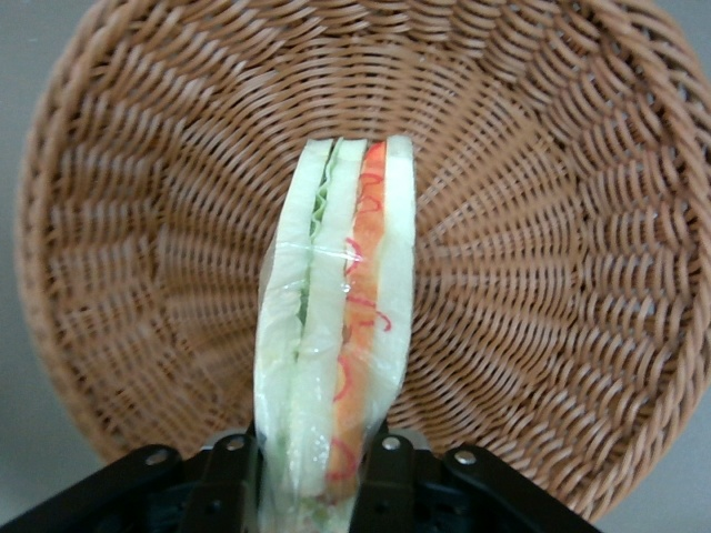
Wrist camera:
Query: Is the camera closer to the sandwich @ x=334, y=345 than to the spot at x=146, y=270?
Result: Yes.
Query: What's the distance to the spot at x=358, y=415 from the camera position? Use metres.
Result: Around 0.124 metres.
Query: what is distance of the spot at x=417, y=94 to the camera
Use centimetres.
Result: Around 19.8 centimetres.
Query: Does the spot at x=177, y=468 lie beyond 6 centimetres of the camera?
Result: Yes.
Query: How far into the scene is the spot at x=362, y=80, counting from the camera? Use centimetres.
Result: Around 19.7 centimetres.
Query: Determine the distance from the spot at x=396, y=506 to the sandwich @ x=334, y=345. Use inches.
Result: Around 2.1 inches.
